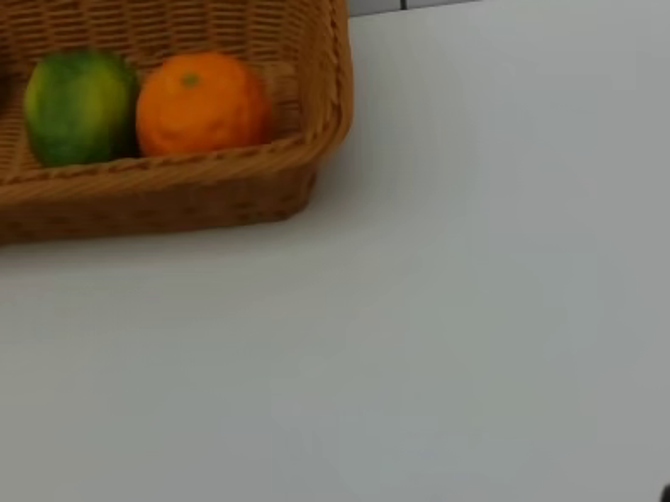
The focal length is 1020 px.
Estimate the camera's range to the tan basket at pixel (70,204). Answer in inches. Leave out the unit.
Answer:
20.5
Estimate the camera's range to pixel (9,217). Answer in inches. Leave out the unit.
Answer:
20.8
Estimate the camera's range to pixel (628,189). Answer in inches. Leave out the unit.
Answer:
21.6
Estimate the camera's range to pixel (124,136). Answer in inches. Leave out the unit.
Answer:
21.5
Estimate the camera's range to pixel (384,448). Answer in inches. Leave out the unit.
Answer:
17.7
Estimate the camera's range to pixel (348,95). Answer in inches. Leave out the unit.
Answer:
20.8
